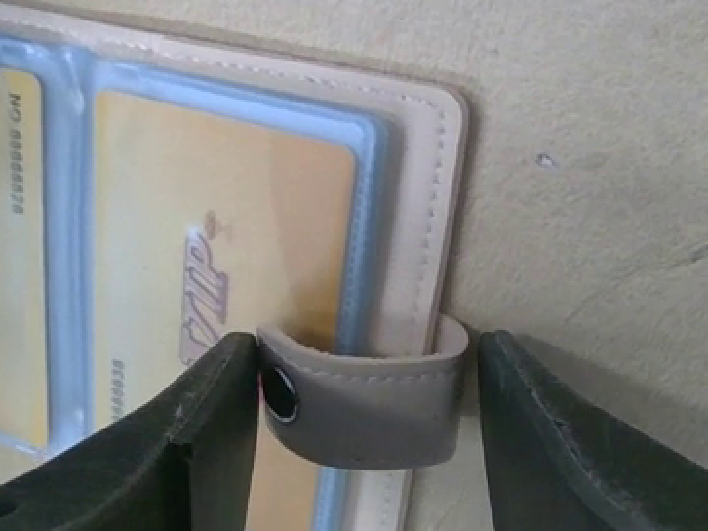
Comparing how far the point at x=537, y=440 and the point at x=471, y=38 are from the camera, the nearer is the point at x=537, y=440.
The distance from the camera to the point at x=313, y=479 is 17 centimeters.
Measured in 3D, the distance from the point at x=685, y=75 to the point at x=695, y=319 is 4 centimeters.
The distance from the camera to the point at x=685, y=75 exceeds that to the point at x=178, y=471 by 3 centimeters.
